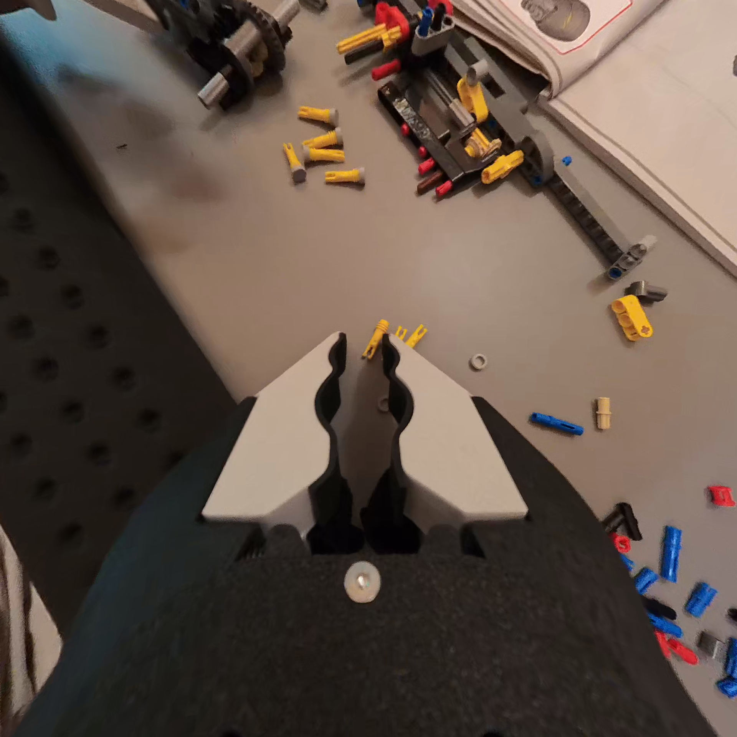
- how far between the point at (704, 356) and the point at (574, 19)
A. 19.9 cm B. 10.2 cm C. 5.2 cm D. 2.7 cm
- A.
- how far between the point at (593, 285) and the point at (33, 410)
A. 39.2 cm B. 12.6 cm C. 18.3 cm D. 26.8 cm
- D.
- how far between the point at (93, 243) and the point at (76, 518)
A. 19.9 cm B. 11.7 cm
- B.
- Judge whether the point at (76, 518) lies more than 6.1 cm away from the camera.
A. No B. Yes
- B.
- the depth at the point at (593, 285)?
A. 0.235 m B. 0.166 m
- B.
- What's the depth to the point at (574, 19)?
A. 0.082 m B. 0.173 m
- B.
